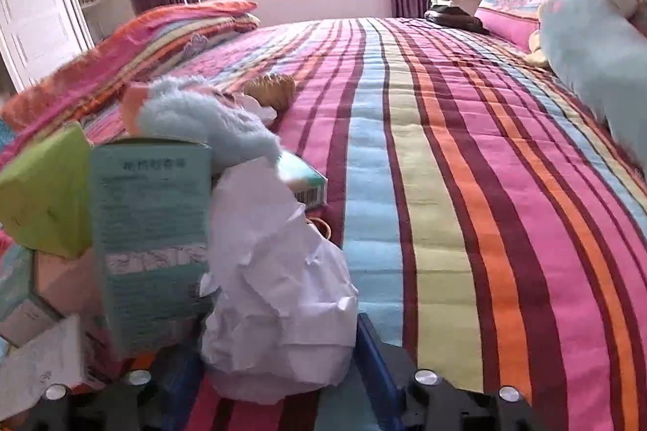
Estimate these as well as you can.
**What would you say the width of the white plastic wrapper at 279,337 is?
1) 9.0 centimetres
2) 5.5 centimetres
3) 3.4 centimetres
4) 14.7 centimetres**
2

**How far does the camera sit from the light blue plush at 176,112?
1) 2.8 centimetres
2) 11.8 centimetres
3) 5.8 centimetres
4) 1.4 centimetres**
2

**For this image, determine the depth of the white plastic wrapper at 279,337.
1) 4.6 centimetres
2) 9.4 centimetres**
2

